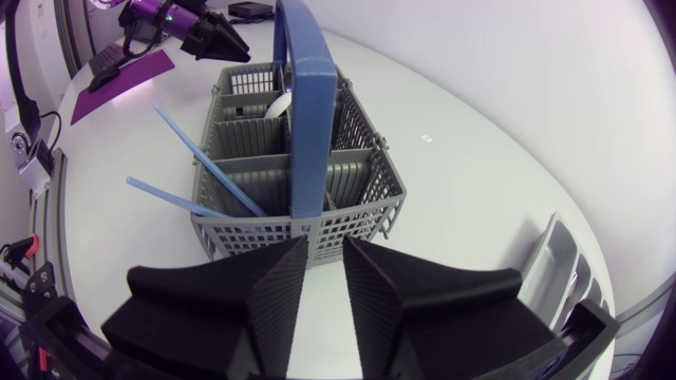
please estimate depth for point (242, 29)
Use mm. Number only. 732
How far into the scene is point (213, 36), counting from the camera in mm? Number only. 290
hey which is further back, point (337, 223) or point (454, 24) point (454, 24)
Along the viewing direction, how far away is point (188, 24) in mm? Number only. 265
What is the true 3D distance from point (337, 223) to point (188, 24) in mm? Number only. 357
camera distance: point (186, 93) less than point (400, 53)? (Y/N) Y.
